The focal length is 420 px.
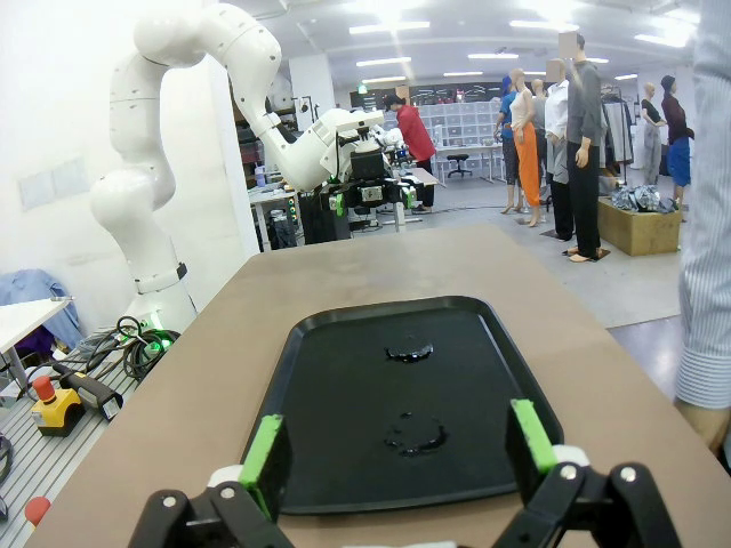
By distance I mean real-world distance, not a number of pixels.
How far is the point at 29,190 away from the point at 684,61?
7.84m

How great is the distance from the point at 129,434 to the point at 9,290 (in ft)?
8.06

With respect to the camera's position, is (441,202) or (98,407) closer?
(98,407)

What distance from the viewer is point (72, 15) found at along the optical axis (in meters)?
1.47

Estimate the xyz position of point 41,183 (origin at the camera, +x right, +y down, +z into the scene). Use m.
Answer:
(-1.803, -0.592, 1.834)

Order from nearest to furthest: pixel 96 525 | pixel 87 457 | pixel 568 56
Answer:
pixel 96 525, pixel 87 457, pixel 568 56

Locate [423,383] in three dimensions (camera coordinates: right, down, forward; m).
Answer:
(0.063, 0.093, 0.395)

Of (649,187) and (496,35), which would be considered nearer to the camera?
(649,187)

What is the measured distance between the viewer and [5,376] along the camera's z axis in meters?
1.30

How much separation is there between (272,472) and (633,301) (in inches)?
108.30

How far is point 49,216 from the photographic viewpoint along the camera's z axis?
1.90 m

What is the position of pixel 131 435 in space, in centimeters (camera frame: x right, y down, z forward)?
(-23.9, 15.6, 37.6)

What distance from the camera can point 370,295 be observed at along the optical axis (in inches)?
24.91

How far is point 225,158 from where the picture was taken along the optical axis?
1.78 metres

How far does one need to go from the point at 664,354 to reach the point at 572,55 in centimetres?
209.2

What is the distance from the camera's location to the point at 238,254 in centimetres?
193.8

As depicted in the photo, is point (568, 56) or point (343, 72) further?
point (343, 72)

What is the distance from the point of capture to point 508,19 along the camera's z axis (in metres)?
4.24

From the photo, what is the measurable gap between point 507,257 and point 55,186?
2.32 meters

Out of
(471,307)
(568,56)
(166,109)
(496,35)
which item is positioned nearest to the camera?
(471,307)

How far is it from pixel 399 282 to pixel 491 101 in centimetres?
561.0

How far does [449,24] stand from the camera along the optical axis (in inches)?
175.58

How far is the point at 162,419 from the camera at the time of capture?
1.309ft
